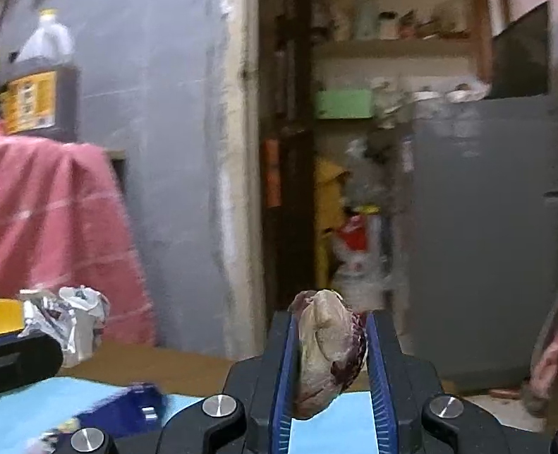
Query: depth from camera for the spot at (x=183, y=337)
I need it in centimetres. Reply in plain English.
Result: Somewhere near 84.6 cm.
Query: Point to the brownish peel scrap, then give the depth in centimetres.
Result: (x=326, y=352), 10.6 cm
